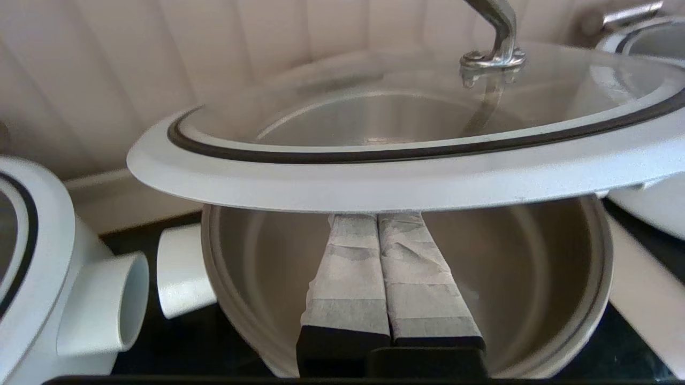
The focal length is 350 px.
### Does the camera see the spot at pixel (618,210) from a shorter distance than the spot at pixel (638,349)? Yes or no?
No.

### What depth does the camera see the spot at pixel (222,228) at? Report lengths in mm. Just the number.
273

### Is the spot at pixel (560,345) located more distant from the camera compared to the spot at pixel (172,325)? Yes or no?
No.

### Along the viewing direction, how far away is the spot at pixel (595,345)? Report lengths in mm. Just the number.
328

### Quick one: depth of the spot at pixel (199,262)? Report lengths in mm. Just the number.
270

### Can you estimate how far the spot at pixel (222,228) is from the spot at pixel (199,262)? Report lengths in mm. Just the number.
31

